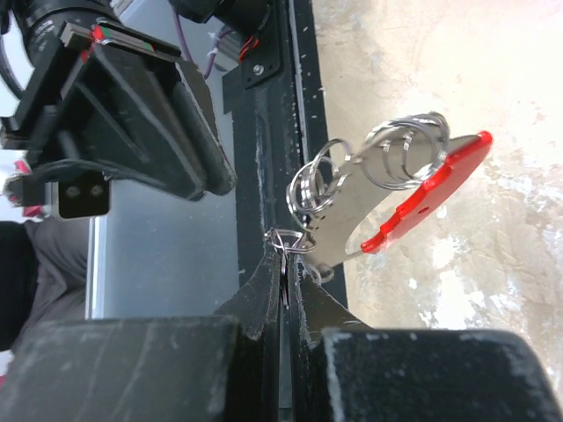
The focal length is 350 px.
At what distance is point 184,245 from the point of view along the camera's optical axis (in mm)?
537

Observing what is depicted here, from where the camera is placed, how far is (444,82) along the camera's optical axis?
32.4 centimetres

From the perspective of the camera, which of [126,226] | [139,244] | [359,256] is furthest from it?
[126,226]

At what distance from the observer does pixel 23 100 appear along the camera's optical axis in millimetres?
184

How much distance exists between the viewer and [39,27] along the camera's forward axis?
187mm

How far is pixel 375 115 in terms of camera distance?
0.367 meters

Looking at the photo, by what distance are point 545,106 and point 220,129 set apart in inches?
15.60

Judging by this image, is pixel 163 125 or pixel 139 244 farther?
pixel 139 244

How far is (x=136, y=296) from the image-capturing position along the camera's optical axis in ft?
1.997

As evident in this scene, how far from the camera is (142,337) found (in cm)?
3.3

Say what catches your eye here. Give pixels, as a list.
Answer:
- keyring [399, 154]

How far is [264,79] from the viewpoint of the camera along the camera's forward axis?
0.469 meters

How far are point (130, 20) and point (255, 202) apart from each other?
63.0cm

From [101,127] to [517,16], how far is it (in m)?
0.339

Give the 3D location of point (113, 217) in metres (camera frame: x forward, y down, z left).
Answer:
(0.710, 0.003, 0.362)

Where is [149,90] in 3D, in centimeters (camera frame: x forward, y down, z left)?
(15.9, -5.8, 6.5)

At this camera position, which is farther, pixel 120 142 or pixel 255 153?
pixel 255 153

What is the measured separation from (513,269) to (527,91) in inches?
5.74
